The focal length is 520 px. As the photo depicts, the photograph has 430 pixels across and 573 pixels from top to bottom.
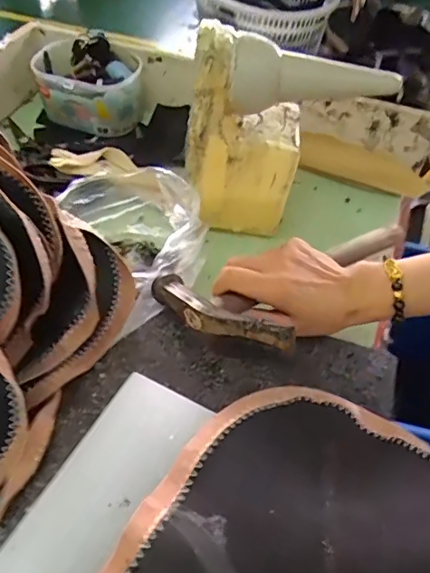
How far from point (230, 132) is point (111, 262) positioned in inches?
6.45

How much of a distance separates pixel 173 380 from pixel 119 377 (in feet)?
0.145

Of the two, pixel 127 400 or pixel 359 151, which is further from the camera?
pixel 359 151

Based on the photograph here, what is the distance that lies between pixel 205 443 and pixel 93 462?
0.077m

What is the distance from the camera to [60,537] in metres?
0.324

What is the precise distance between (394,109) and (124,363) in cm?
42.2

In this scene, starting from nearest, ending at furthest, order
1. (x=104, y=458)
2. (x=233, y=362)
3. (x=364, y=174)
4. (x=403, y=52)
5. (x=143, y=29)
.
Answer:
(x=104, y=458) → (x=233, y=362) → (x=364, y=174) → (x=403, y=52) → (x=143, y=29)

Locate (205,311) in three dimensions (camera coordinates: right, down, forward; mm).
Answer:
(-8, 20, 404)

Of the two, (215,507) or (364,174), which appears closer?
(215,507)

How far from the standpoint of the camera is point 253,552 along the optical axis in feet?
1.015

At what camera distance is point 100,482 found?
34.5 cm

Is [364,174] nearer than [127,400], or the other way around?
[127,400]

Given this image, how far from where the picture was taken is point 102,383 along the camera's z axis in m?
0.419

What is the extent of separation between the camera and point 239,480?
34.1 cm

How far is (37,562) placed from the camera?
315 mm

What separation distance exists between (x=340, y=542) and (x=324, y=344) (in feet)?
0.596

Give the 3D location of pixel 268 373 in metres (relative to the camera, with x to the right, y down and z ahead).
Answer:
(0.044, 0.071, 0.427)

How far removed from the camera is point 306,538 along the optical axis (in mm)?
311

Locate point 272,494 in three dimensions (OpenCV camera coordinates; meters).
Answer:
(0.037, 0.132, 0.332)

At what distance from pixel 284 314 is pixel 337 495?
146 mm

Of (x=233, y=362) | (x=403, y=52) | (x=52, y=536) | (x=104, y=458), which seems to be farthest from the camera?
(x=403, y=52)

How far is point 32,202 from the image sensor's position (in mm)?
384

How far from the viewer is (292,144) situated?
19.30 inches
